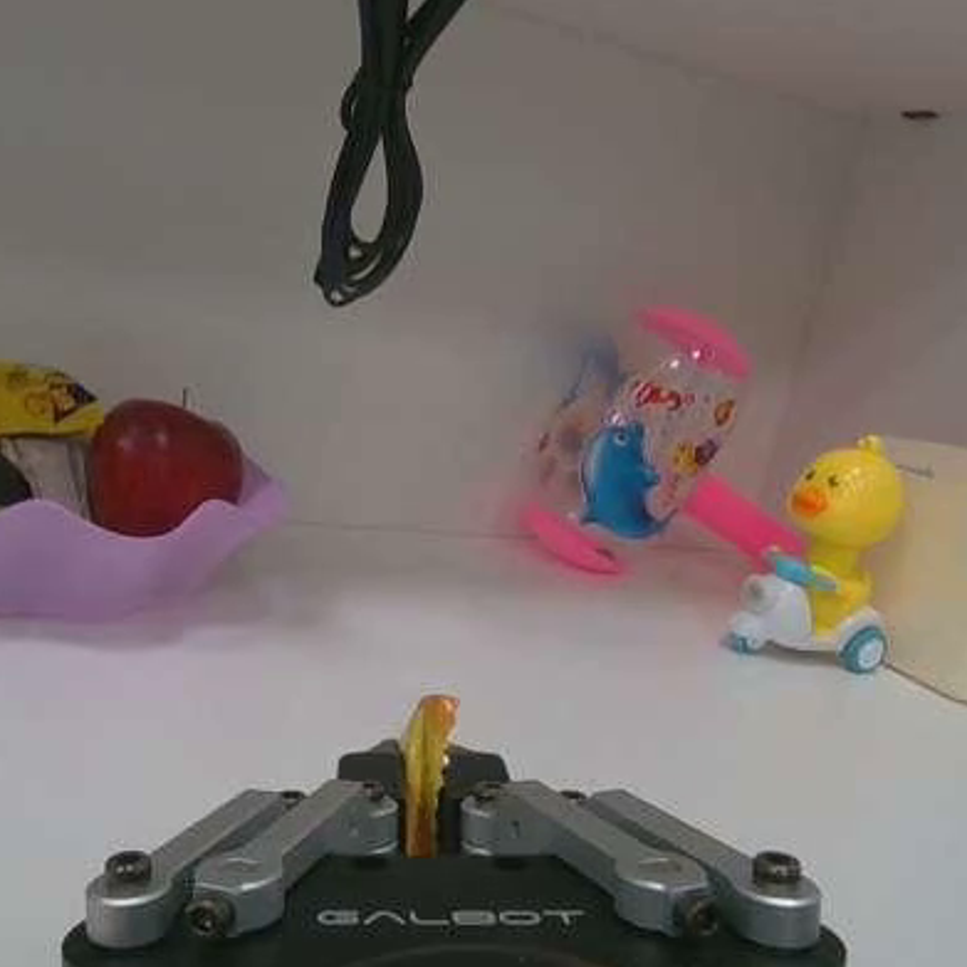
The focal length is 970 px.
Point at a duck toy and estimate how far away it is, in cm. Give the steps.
Location: (807, 604)
Endpoints: (806, 648), (842, 448)
Size in the image = sqrt((842 - 806)^2 + (648 - 448)^2) = 203 px
Real size ≈ 10.9 cm
Depth = focal length * real size / size in the image = 970 * 10.9 / 203 = 52.1 cm
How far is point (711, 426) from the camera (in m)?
0.600
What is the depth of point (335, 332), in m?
0.599
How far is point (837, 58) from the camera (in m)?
0.557
